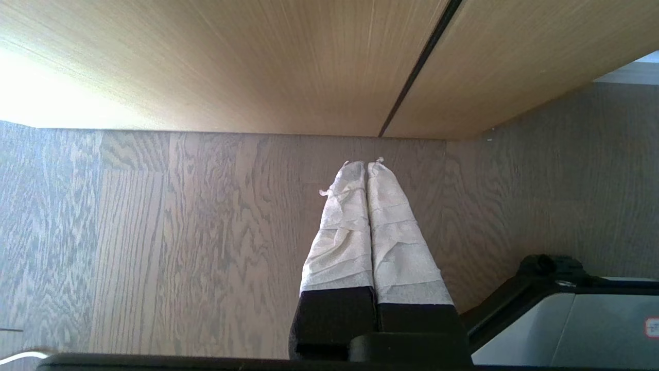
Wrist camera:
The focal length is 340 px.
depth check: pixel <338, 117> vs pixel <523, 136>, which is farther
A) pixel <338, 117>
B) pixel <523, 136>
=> B
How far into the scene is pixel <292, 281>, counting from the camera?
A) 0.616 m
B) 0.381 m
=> A
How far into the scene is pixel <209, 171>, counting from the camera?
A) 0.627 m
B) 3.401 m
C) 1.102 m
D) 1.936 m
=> A
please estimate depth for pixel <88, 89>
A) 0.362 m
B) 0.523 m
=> A
